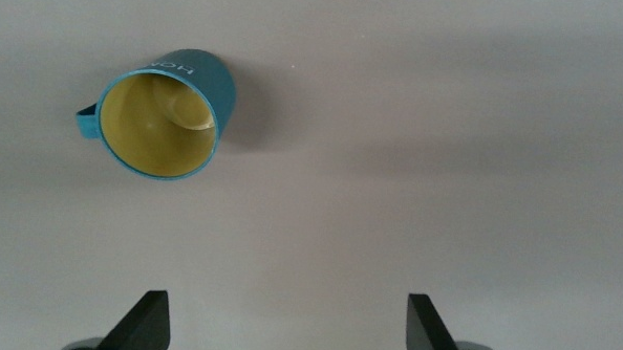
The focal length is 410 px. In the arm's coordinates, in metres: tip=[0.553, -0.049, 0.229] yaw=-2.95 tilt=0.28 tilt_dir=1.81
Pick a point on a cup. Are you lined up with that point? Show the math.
Cup: at (160, 116)
Spot straight below the gripper: (300, 124)
Error right in the image ≈ -0.125 m
Error up in the image ≈ 0.010 m
Image right, in the arm's axes = (cos(yaw), sin(yaw)) = (cos(-2.95), sin(-2.95)) = (-0.982, -0.190)
Image up, in the arm's axes = (-sin(yaw), cos(yaw)) = (0.190, -0.982)
Move = error right × image right + error up × image up = -0.125 × (-0.982, -0.190) + 0.010 × (0.190, -0.982) = (0.125, 0.014) m
Target = tip + move = (0.553, -0.049) + (0.125, 0.014) = (0.678, -0.035) m
Distance to move = √(0.125² + 0.014²) = 0.126 m
Lined up (within 0.02 m)? 0.126 ≥ 0.02, so no
